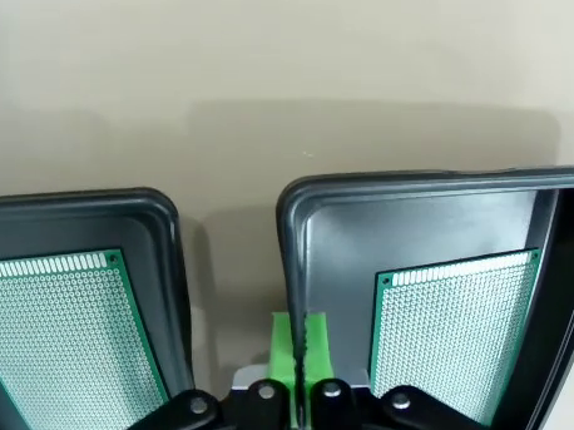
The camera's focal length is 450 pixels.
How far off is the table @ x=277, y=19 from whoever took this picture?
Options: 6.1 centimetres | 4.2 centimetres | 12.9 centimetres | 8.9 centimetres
12.9 centimetres
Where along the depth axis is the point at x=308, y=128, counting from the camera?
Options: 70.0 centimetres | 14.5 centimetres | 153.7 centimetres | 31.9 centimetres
14.5 centimetres
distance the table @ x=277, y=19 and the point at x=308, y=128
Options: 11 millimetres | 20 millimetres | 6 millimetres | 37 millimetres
37 millimetres
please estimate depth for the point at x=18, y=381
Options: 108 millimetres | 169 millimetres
169 millimetres
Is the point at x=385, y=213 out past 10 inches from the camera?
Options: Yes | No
No
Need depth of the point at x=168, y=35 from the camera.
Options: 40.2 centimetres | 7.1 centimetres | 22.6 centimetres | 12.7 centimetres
12.7 centimetres
